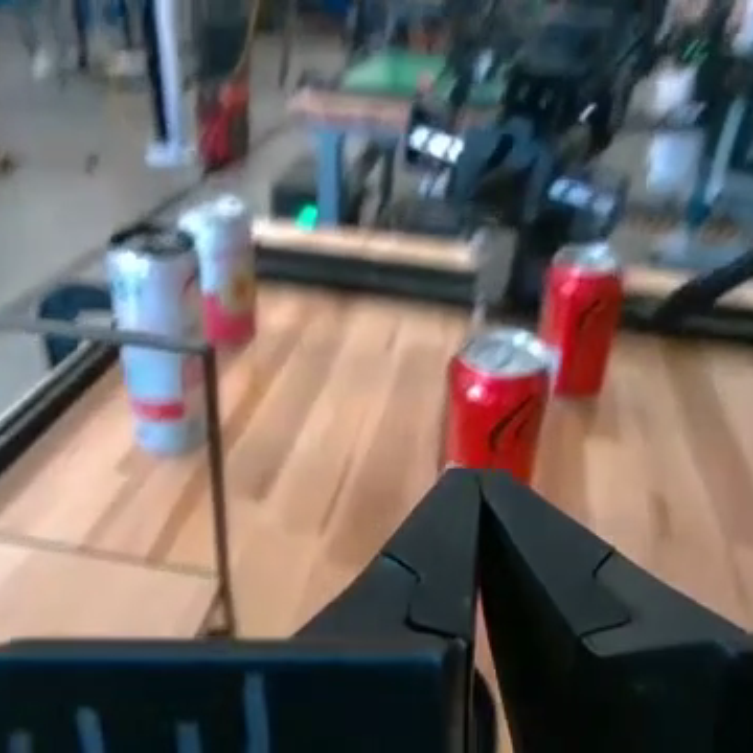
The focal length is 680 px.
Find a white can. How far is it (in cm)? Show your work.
Pixel: (214, 222)
Endpoints: (210, 201), (244, 344)
Apparent span = √((244 - 210)² + (344 - 201)²) = 147 px
Actual span ≈ 13.3 cm
Depth = focal length · actual span / apparent span = 680 · 13.3 / 147 = 61.5 cm
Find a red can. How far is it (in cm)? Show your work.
Pixel: (582, 300)
Endpoints: (570, 393), (590, 244)
Apparent span = √((590 - 570)² + (393 - 244)²) = 150 px
Actual span ≈ 12.7 cm
Depth = focal length · actual span / apparent span = 680 · 12.7 / 150 = 57.6 cm
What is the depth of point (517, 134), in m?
0.503
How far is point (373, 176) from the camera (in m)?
2.737
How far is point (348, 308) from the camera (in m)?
0.721
